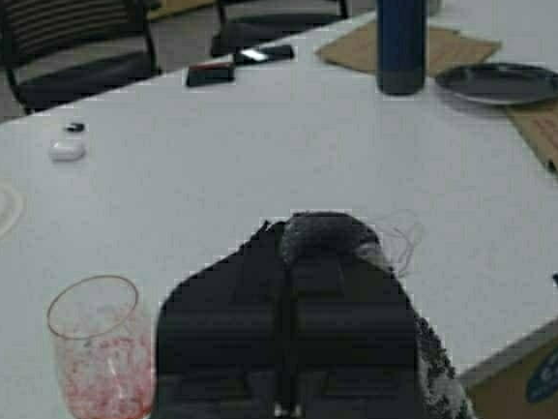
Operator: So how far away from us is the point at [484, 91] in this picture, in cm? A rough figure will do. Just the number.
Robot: 103
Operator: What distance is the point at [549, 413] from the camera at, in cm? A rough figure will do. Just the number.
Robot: 79
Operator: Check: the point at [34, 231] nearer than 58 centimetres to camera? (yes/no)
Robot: No
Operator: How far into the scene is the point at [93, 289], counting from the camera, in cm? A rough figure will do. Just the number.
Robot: 45
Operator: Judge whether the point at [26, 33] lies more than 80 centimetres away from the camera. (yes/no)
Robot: Yes
